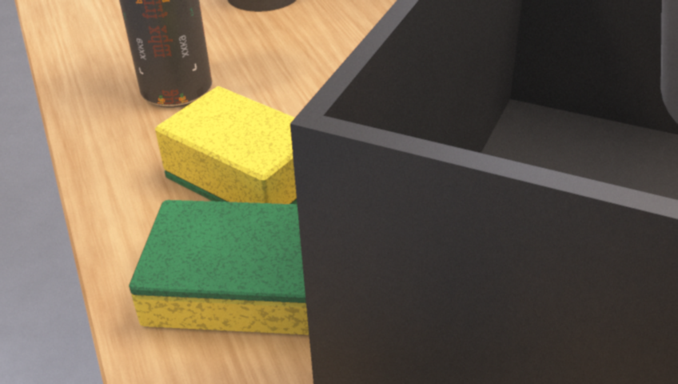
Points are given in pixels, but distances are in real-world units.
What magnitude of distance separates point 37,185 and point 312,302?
1.514m

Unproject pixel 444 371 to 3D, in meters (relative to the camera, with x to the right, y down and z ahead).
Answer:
(0.040, 0.069, 0.310)

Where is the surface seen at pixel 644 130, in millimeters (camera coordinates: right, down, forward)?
(202, -40, 536)

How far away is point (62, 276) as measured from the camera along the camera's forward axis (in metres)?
1.489

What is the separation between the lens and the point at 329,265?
0.301 m

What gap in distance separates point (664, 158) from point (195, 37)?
0.319 m

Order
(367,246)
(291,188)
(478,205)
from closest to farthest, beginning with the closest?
1. (478,205)
2. (367,246)
3. (291,188)

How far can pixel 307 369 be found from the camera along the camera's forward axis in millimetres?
400

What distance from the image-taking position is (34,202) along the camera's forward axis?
5.436 ft

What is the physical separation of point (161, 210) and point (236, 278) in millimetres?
71

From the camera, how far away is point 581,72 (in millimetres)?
534

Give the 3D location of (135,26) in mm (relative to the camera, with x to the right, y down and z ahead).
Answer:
(-136, -110, 541)

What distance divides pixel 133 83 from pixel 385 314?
37.3cm

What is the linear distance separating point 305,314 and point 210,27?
1.133 feet

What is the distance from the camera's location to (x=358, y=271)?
296 mm

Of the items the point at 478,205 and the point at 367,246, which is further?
the point at 367,246

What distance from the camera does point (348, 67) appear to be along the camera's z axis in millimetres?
292

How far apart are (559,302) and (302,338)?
18.1 cm

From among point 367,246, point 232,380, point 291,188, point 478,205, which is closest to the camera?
point 478,205

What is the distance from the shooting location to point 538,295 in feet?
0.867

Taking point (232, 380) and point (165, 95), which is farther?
point (165, 95)

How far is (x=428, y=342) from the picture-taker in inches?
11.94

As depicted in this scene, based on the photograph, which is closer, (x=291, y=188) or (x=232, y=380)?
(x=232, y=380)
